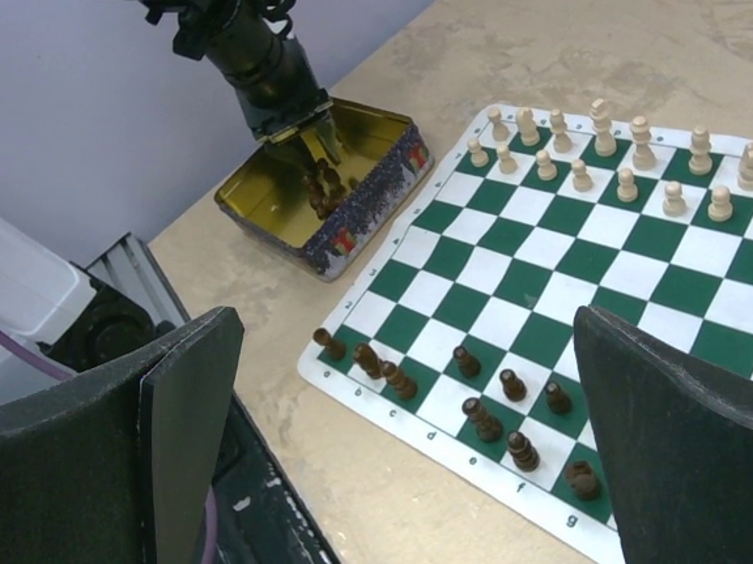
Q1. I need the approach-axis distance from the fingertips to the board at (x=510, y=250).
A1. 21.9 cm or so.

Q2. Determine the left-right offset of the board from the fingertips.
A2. I'd say 8.3 cm to the right.

